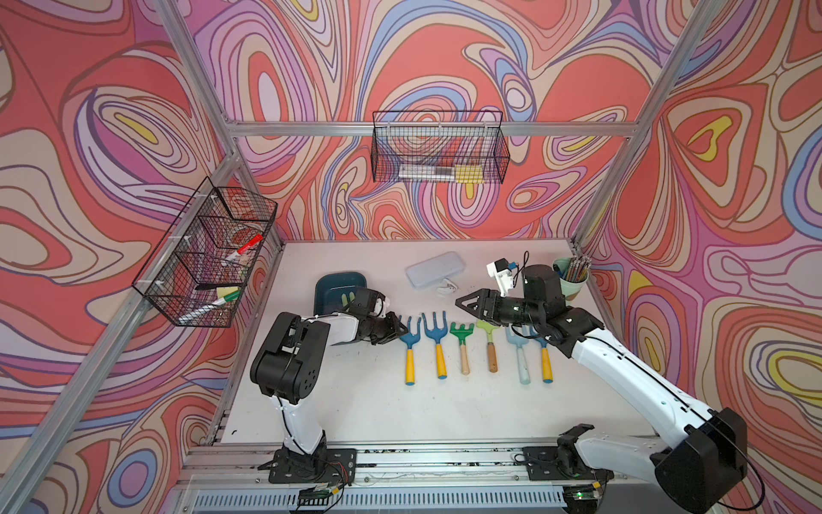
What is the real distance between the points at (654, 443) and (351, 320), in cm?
58.9
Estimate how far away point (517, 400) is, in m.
0.856
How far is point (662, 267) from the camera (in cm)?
84.4
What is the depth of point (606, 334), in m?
0.530
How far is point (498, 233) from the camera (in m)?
1.256
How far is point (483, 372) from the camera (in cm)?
90.3
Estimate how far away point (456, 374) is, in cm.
90.2
